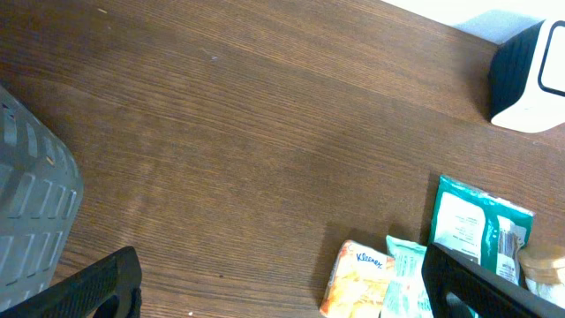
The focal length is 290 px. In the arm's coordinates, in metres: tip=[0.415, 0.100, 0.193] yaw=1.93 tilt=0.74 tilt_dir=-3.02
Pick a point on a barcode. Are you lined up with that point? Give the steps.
Barcode: pixel (507, 238)
Spot straight below the gripper: (238, 244)
Gap right in the picture ≈ 0.321 m
Gap up in the picture ≈ 0.010 m
Picture right, in the arm's axes = (cos(yaw), sin(yaw)) = (cos(1.93), sin(1.93)) = (-0.352, 0.936)
Picture up, in the arm's axes = (-sin(yaw), cos(yaw)) = (-0.936, -0.352)
Move = gap right × picture right + gap up × picture up = 0.321 × (-0.352, 0.936) + 0.010 × (-0.936, -0.352) = (-0.122, 0.297) m
Target = tip + move = (0.415, 0.100) + (-0.122, 0.297) = (0.293, 0.397) m
Distance to move = √((-0.122)² + 0.297²) = 0.321 m
Lined up (within 0.02 m)? 0.321 ≥ 0.02, so no
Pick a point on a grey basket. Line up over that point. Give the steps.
Grey basket: pixel (41, 188)
Spot straight below the gripper: (238, 244)
Gap right in the picture ≈ -0.137 m
Gap up in the picture ≈ 0.036 m
Picture right, in the arm's axes = (cos(yaw), sin(yaw)) = (cos(1.93), sin(1.93)) = (-0.352, 0.936)
Picture up, in the arm's axes = (-sin(yaw), cos(yaw)) = (-0.936, -0.352)
Move = gap right × picture right + gap up × picture up = -0.137 × (-0.352, 0.936) + 0.036 × (-0.936, -0.352) = (0.015, -0.141) m
Target = tip + move = (0.415, 0.100) + (0.015, -0.141) = (0.430, -0.041) m
Distance to move = √(0.015² + (-0.141)²) = 0.142 m
Lined up to begin with (within 0.02 m)? 0.142 ≥ 0.02, so no
